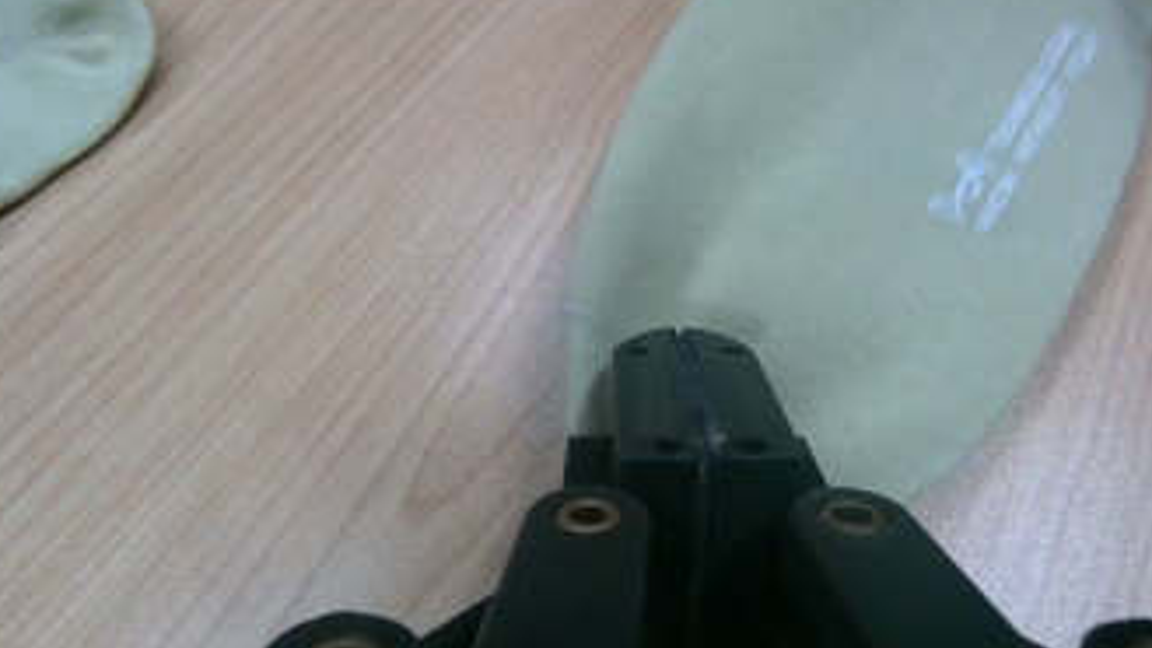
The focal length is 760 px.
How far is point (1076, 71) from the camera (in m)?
0.131
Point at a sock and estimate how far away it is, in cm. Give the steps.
Location: (859, 176)
Opposite edges: (650, 76), (1080, 272)
Apparent size = √((1080 - 650)² + (272 - 76)²) = 473 px
Actual size ≈ 7.4 cm
Distance from the camera = focal length × actual size / apparent size = 760 × 7.4 / 473 = 11.9 cm
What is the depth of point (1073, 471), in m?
0.110
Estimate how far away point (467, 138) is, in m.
0.145
